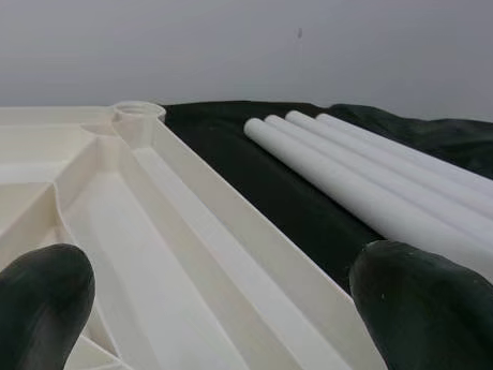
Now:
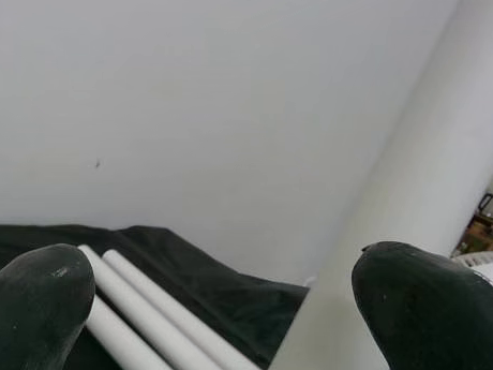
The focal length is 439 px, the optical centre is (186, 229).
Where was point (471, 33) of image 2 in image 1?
out of view
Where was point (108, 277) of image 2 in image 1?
[327, 132]
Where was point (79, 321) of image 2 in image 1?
on the gripper
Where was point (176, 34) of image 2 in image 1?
out of view
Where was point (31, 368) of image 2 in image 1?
on the gripper
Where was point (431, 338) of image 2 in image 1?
on the gripper
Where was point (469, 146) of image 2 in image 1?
out of view
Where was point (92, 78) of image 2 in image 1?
out of view
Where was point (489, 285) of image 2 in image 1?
on the gripper
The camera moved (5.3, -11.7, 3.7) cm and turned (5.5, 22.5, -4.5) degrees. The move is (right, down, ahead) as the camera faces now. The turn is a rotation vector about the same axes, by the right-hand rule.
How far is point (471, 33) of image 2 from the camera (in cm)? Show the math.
Same point in image 1: out of view, so can't triangulate
Depth by eye: about 11.4 cm
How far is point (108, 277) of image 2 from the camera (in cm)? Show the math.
Same point in image 1: (327, 132)
Lens distortion: small
With the camera's turn undone = (327, 132) rotated by (-5.5, -22.5, 4.5) degrees = (154, 183)
Shift in y = 183 - 277 = -94 px
Pixels from centre = 183 - 229 = -46 px
Depth = (focal length * move down - pixels from centre * move ahead) / shift = (439 * (-11.7) - (-46) * 3.7) / (-94) = (-5136.3 - (-170.2)) / (-94) = -4966.1 / (-94) = 52.8 cm
